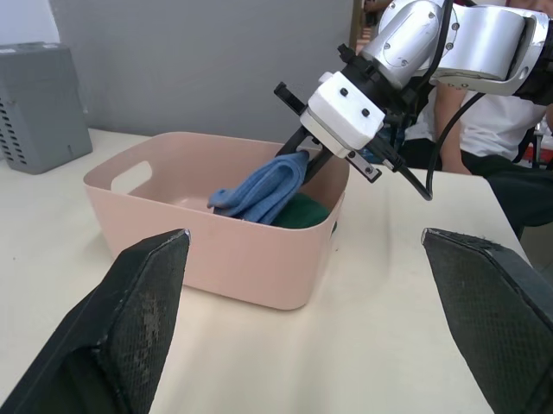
straight-line distance the surface at <403, 224> to the surface at <402, 103> ... 21cm
straight-line distance the surface at <149, 338> to the surface at <34, 152> ... 60cm
straight-line distance the surface at <319, 236> to the surface at <55, 353> ... 21cm
camera-nearest of the surface at <34, 152> and the surface at <402, 103> ... the surface at <402, 103>
camera depth of the surface at <55, 353> ... 5cm
depth of the surface at <403, 224> ... 43cm
the surface at <149, 338> distance to camera ... 7cm
